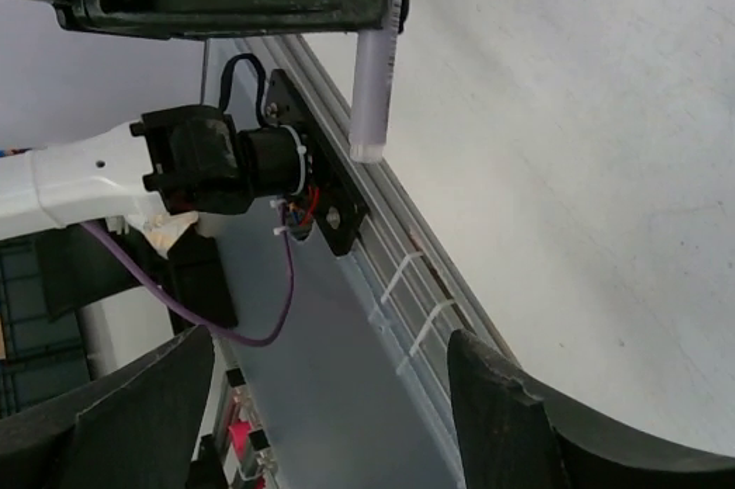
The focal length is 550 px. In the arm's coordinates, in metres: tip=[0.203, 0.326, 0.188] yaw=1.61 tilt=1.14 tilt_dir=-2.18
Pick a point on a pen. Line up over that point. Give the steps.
Pen: at (375, 55)
Spot straight below the gripper: (692, 257)
Gap right in the picture: about -0.016 m
Gap up in the picture: about 0.073 m
Picture right, in the arm's axes = (cos(yaw), sin(yaw)) = (cos(1.61), sin(1.61)) = (-0.039, 0.999)
Picture up, in the arm's axes = (-sin(yaw), cos(yaw)) = (-0.999, -0.039)
Move = gap right * picture right + gap up * picture up = -0.016 * (-0.039, 0.999) + 0.073 * (-0.999, -0.039) = (-0.072, -0.019) m
New position = tip + move = (0.203, 0.326) + (-0.072, -0.019) = (0.131, 0.307) m
Distance to move = sqrt((-0.072)^2 + (-0.019)^2) = 0.074 m
Lined up before the move (within 0.02 m)? 0.074 >= 0.02, so no
